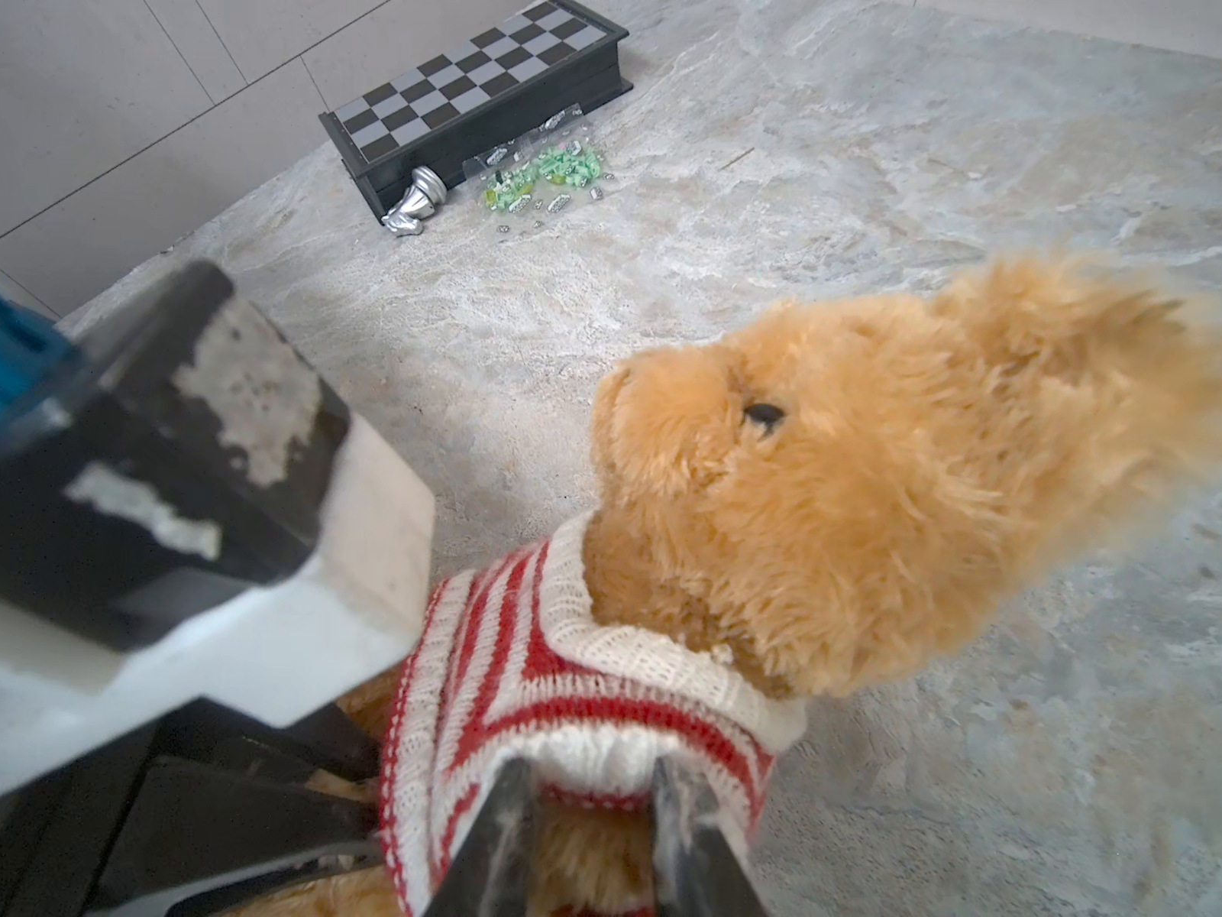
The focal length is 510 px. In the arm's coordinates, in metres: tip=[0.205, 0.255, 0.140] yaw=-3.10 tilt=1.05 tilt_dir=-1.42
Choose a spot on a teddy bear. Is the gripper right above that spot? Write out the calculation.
Teddy bear: at (855, 469)
Where the gripper would land: (575, 788)
Error right in the image ≈ 0.060 m
Error up in the image ≈ 0.052 m
Image right, in the arm's axes = (cos(yaw), sin(yaw)) = (cos(-3.10), sin(-3.10)) = (-0.999, -0.042)
Image up, in the arm's axes = (-sin(yaw), cos(yaw)) = (0.042, -0.999)
Move = error right × image right + error up × image up = 0.060 × (-0.999, -0.042) + 0.052 × (0.042, -0.999) = (-0.058, -0.054) m
Goal = tip + move = (0.205, 0.255) + (-0.058, -0.054) = (0.147, 0.201) m
Distance to move = √((-0.058)² + (-0.054)²) = 0.079 m
Lined up (within 0.02 m)? 0.079 ≥ 0.02, so no
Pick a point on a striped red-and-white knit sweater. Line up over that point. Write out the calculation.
Striped red-and-white knit sweater: at (565, 692)
Where the gripper would land: (575, 788)
Error right in the image ≈ -0.002 m
Error up in the image ≈ 0.016 m
Image right, in the arm's axes = (cos(yaw), sin(yaw)) = (cos(-3.10), sin(-3.10)) = (-0.999, -0.042)
Image up, in the arm's axes = (-sin(yaw), cos(yaw)) = (0.042, -0.999)
Move = error right × image right + error up × image up = -0.002 × (-0.999, -0.042) + 0.016 × (0.042, -0.999) = (0.003, -0.016) m
Goal = tip + move = (0.205, 0.255) + (0.003, -0.016) = (0.208, 0.239) m
Distance to move = √(0.003² + (-0.016)²) = 0.016 m
Lined up to begin with (within 0.02 m)? 0.016 < 0.02, so yes
